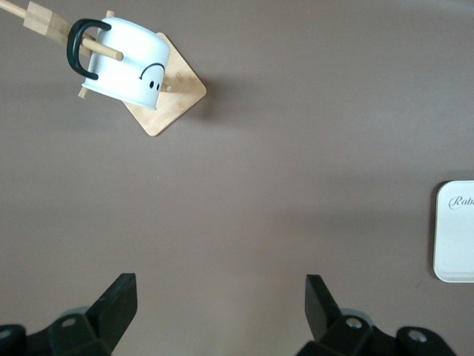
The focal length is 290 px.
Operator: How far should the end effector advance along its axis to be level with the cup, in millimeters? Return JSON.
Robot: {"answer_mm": 185}
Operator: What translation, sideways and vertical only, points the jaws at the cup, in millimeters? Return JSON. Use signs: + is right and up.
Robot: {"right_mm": -116, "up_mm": 165}
